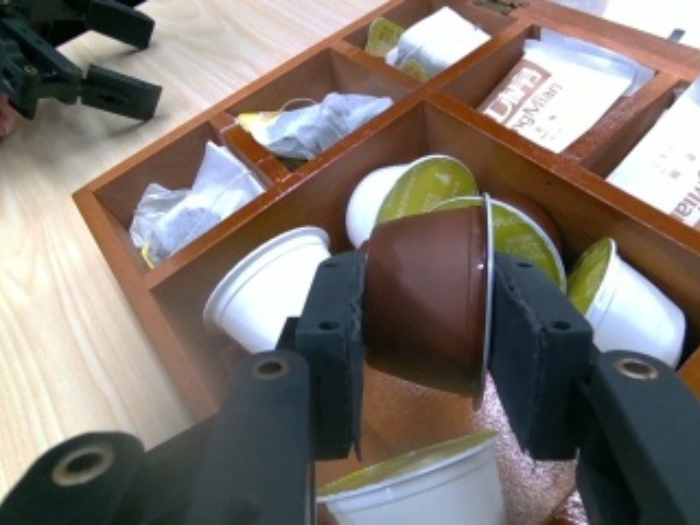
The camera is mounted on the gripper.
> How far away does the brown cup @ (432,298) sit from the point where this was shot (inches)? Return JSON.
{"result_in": 3.7}
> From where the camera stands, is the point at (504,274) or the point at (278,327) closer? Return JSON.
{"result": "point at (504,274)"}
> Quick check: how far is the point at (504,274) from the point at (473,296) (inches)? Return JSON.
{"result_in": 0.3}
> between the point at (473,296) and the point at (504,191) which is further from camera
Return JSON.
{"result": "point at (504,191)"}
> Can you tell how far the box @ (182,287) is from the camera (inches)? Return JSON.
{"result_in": 6.5}
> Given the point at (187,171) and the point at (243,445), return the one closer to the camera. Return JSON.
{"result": "point at (243,445)"}
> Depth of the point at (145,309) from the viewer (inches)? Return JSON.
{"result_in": 6.0}
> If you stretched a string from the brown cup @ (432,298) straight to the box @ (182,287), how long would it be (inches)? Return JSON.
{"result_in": 3.9}
